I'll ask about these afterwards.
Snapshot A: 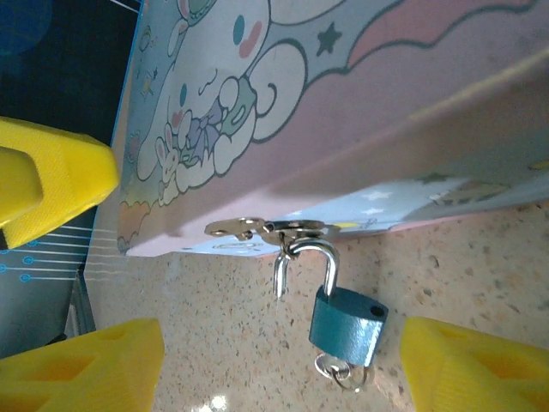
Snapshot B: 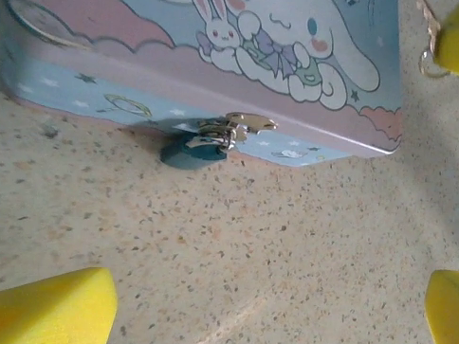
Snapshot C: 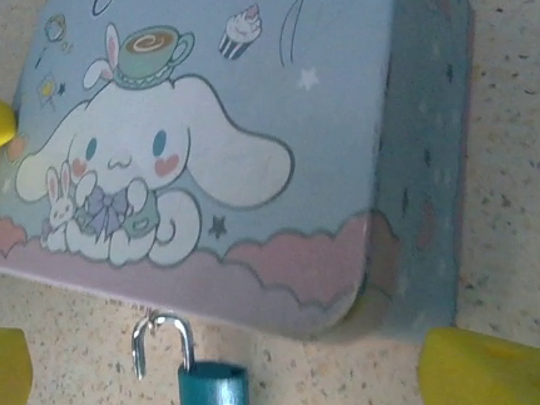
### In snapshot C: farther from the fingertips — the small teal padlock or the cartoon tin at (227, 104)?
The small teal padlock

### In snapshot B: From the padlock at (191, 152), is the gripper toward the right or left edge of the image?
Right

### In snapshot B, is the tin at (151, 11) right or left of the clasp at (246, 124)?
Left

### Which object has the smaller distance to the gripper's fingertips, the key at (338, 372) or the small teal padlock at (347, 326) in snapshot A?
The small teal padlock

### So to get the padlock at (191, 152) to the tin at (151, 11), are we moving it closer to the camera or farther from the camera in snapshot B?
Closer

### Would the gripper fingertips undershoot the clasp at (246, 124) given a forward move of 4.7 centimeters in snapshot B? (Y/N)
Y

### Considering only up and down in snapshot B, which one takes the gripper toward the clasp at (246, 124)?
Up

